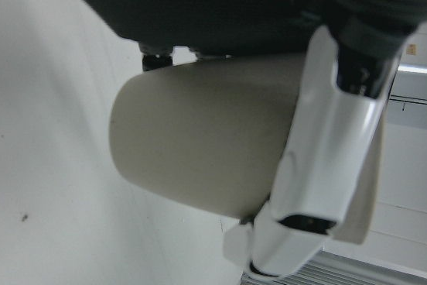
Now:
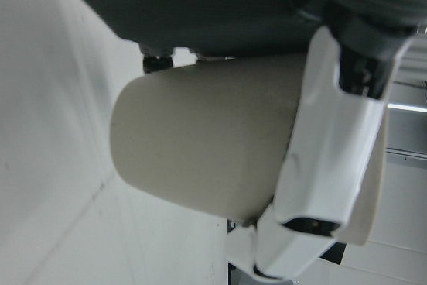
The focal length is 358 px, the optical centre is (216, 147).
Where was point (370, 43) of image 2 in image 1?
on the gripper
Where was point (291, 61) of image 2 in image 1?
moved
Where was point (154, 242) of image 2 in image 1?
[130, 69]
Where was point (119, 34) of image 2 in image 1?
on the gripper
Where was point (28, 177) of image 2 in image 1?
out of view
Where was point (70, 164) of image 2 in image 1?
out of view
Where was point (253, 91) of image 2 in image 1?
moved
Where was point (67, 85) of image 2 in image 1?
out of view
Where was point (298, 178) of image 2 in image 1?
moved
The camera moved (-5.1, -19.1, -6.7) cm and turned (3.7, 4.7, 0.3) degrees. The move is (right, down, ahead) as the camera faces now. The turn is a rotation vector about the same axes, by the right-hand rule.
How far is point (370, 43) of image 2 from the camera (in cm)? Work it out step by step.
Match in image 1: it moves with the camera, so can't triangulate
Depth by eye ≈ 6.8 cm
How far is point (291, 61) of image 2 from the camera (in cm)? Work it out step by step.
Match in image 1: it moved, so can't triangulate
Depth by eye ≈ 11.0 cm
